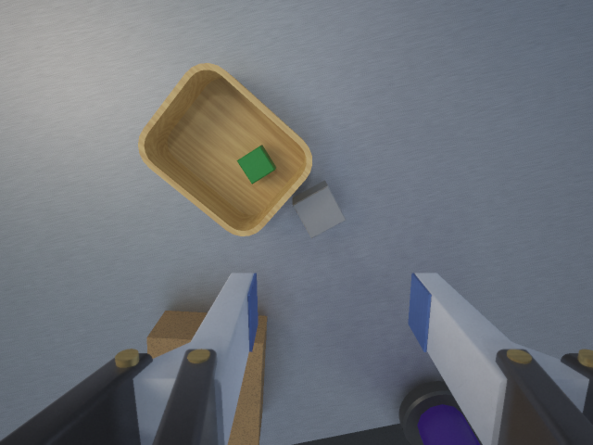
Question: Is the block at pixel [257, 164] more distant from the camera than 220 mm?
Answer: Yes

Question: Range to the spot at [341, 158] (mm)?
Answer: 393 mm

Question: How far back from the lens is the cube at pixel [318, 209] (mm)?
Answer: 366 mm

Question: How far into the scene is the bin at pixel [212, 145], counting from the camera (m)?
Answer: 0.385 m

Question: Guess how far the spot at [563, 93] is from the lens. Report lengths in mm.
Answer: 379 mm

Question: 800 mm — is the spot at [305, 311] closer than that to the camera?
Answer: Yes

